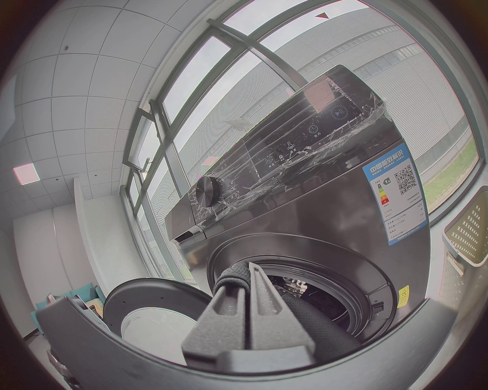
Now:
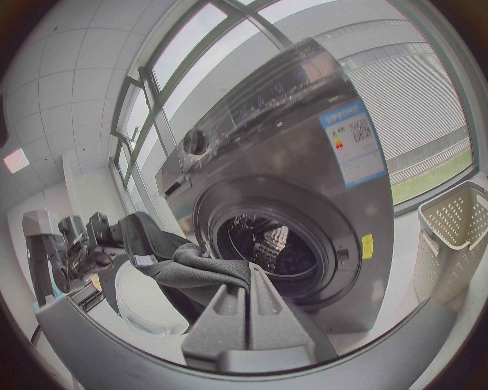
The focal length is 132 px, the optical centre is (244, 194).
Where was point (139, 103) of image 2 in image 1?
[151, 135]
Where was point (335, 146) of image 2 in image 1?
[381, 201]
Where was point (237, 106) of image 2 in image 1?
[259, 153]
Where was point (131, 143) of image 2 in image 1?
[142, 173]
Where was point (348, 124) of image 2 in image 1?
[394, 174]
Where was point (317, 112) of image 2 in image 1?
[360, 162]
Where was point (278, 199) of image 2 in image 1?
[311, 260]
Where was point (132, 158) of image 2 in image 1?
[143, 188]
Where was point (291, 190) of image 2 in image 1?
[327, 251]
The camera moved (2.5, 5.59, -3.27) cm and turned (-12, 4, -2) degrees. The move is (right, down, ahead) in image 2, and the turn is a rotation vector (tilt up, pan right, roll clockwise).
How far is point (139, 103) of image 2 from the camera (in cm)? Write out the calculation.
Match in image 1: (151, 135)
Lens distortion: too large to triangulate
Estimated depth ~ 139.0 cm
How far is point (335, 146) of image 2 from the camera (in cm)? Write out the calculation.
Match in image 1: (381, 201)
Lens distortion: too large to triangulate
Estimated depth ~ 15.3 cm
